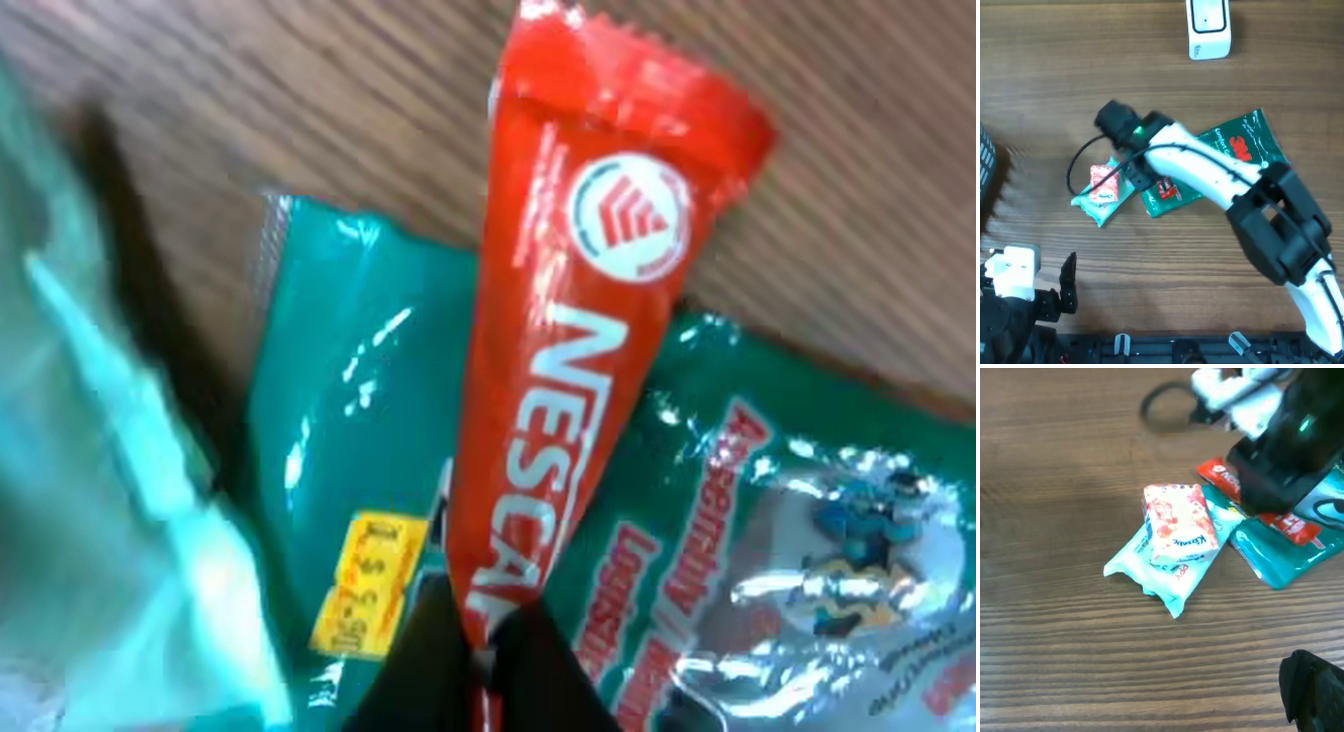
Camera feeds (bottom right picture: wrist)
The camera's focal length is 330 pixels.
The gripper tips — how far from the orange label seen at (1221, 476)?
31.4 centimeters.
